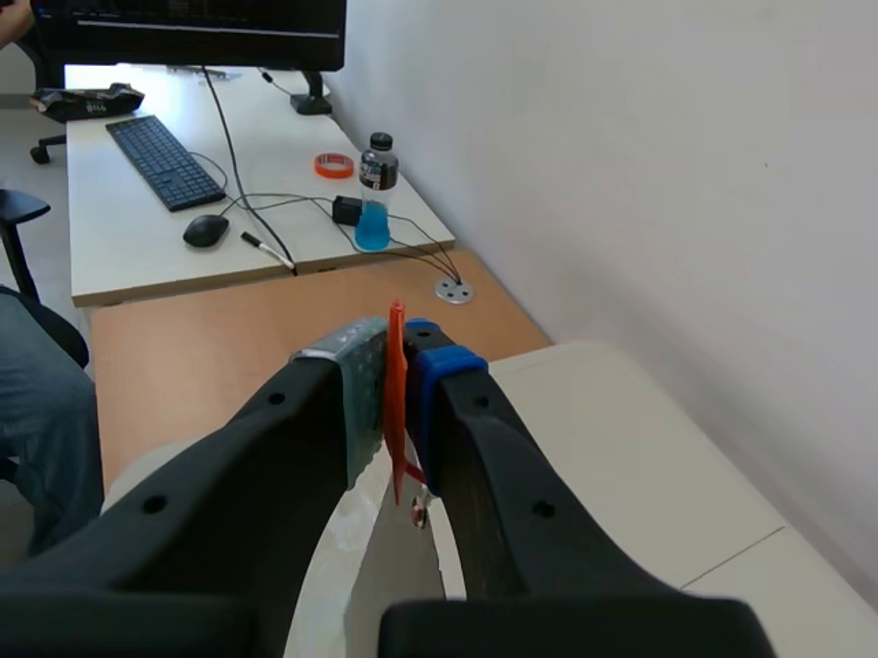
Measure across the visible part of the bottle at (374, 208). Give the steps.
Physical size ≈ 22.8 cm
Edges: (370, 250), (383, 134)
Size in the image = √((383 − 370)² + (250 − 134)²) = 117 px
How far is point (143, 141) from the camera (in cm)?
121.3
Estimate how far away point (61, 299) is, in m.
1.693
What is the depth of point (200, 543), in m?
0.064
